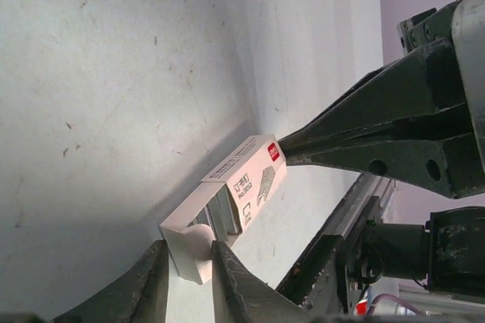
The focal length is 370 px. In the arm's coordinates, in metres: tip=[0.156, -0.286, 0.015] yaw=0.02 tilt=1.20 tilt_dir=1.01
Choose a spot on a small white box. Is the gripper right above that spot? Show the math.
Small white box: at (213, 216)
Going straight down, the gripper lands at: (188, 249)
Error right in the image ≈ 0.014 m
Error up in the image ≈ 0.014 m
Image right, in the arm's axes = (cos(yaw), sin(yaw)) = (cos(0.02), sin(0.02)) = (1.000, 0.020)
Image up, in the arm's axes = (-sin(yaw), cos(yaw)) = (-0.020, 1.000)
Move = error right * image right + error up * image up = 0.014 * (1.000, 0.020) + 0.014 * (-0.020, 1.000) = (0.014, 0.014) m
Goal = tip + move = (0.156, -0.286) + (0.014, 0.014) = (0.170, -0.272) m
Length of the move = sqrt(0.014^2 + 0.014^2) = 0.01980 m
Lined up (within 0.02 m)? 0.01980 < 0.02, so yes
